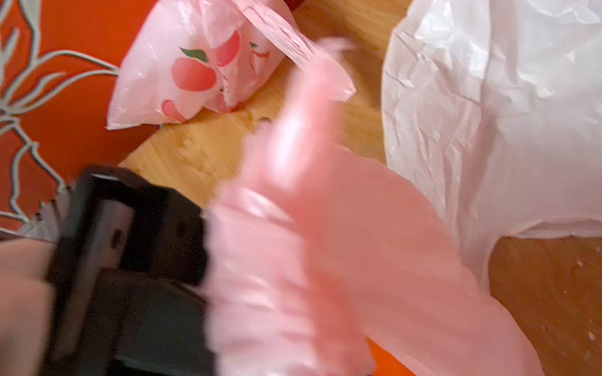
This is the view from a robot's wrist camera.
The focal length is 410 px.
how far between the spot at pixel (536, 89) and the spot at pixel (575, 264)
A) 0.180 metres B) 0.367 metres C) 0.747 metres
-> A
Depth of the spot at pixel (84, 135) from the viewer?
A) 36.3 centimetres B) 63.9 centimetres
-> B
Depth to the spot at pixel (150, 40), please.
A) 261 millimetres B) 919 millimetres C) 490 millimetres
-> C
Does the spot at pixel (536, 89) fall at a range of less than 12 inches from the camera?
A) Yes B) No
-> B
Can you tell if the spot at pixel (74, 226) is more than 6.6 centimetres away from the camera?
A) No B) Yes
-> B
